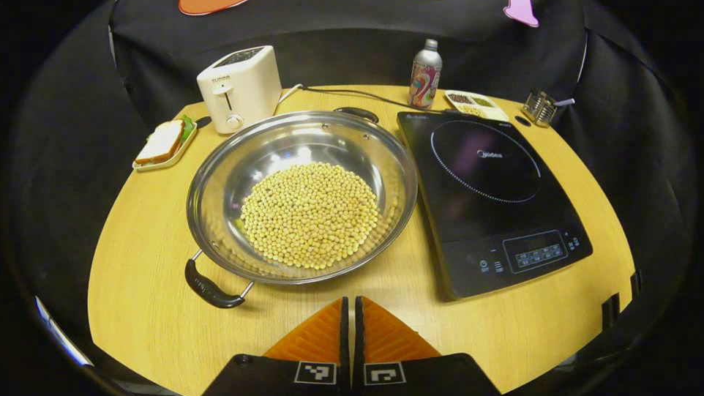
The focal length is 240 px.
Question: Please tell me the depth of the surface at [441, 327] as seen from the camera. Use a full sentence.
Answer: From where the picture was taken, the surface at [441, 327] is about 191 mm away.

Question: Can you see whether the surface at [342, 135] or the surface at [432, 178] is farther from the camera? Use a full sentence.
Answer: Comparing how far the surface at [342, 135] and the surface at [432, 178] are from the camera, the farther is the surface at [342, 135].

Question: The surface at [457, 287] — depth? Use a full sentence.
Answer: Judging by eye, the surface at [457, 287] is 178 mm from the camera.

